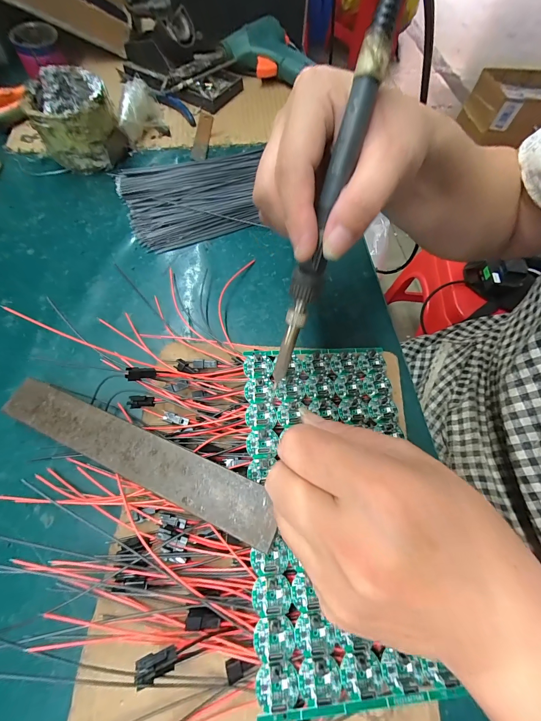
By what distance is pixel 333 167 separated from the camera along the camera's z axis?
0.499 ft

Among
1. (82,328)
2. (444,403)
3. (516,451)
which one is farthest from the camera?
(444,403)

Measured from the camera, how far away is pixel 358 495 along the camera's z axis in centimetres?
10.6

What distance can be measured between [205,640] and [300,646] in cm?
5.0

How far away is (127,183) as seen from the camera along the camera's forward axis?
0.341 m

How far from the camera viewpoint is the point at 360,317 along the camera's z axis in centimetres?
26.4

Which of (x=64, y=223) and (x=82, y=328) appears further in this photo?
(x=64, y=223)

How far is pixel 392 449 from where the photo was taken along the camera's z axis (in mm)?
146

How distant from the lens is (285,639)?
0.525 ft

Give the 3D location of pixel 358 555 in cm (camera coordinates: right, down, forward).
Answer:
(2.8, 6.3, 9.8)

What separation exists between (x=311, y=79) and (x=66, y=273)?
27.0cm

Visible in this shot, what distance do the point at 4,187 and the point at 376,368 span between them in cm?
46.2

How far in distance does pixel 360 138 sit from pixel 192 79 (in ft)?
1.337

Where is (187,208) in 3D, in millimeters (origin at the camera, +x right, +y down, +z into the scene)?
(-89, -162, 323)

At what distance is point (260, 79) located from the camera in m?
0.424

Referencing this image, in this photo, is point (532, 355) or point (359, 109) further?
point (532, 355)

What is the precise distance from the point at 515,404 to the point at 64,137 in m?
0.487

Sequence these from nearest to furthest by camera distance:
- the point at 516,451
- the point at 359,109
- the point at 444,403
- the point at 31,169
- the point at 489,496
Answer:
the point at 359,109
the point at 516,451
the point at 489,496
the point at 444,403
the point at 31,169

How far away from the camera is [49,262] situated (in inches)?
11.93

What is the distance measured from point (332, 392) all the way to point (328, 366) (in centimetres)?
2.1

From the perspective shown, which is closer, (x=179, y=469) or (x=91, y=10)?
(x=179, y=469)

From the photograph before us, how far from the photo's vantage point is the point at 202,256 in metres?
0.302

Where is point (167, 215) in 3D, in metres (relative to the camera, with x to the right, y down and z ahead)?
(-0.109, -0.152, 0.319)
